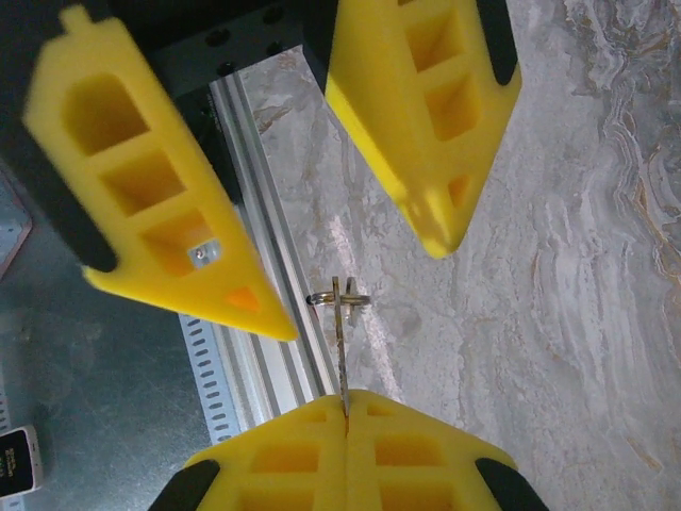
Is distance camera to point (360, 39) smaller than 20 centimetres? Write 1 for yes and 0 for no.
1
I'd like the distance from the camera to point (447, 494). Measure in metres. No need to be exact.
about 0.06 metres
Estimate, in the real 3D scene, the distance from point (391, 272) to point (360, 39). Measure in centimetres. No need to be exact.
about 27 centimetres
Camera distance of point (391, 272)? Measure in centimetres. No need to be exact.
about 35 centimetres
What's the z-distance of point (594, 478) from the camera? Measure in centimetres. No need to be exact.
about 28 centimetres
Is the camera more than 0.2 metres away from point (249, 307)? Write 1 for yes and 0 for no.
0
